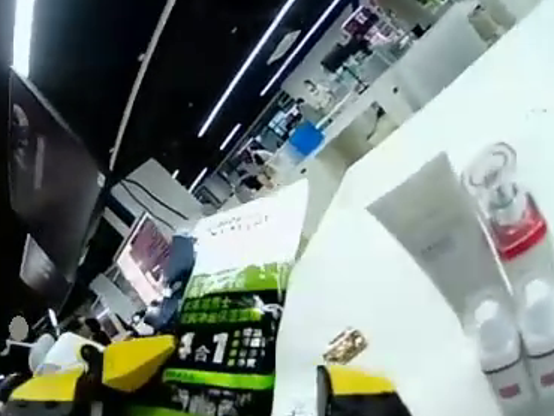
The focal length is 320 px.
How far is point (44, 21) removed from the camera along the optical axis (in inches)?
55.32

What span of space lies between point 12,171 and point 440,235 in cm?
94.5

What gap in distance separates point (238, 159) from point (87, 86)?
10.002 ft

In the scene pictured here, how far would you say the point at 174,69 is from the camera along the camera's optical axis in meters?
3.508

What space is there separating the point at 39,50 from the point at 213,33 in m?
2.366

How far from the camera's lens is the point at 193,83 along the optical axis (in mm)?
4090

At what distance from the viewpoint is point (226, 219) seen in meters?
0.206

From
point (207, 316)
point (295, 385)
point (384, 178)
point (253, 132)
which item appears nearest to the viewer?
point (207, 316)

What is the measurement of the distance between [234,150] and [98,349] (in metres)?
5.113

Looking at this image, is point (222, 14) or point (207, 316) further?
point (222, 14)

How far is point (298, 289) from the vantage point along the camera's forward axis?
2.265ft

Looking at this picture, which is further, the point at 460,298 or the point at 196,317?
the point at 460,298

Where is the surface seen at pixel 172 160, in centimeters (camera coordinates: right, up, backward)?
(-171.6, 81.2, -502.5)

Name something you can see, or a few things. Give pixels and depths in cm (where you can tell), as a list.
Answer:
- red band [526, 235]
- white tube [437, 241]: 17.3 cm

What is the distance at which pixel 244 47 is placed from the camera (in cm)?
429.6

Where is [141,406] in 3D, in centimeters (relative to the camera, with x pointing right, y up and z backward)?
(-7.0, -11.1, -13.7)

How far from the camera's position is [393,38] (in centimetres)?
379.4

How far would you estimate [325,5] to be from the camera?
4570mm
